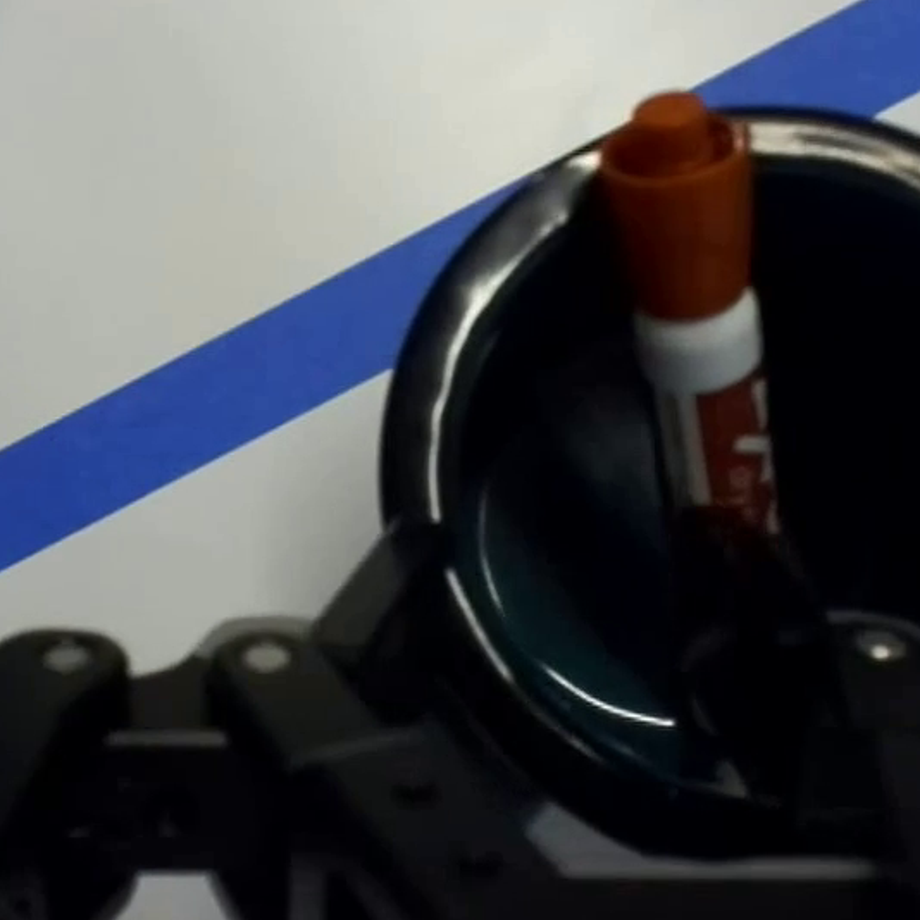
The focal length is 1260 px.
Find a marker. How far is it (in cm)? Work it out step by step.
Position in the image: (674, 155)
Edge pixels: (636, 320), (757, 311)
Span in pixels = sqrt((757 - 636)**2 + (320 - 311)**2) = 121 px
Physical span ~ 1.6 cm
Depth = focal length * physical span / span in pixels = 1260 * 1.6 / 121 = 16.7 cm
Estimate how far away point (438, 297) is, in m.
0.178
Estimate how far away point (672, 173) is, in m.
0.158
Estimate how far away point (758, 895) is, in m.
0.094
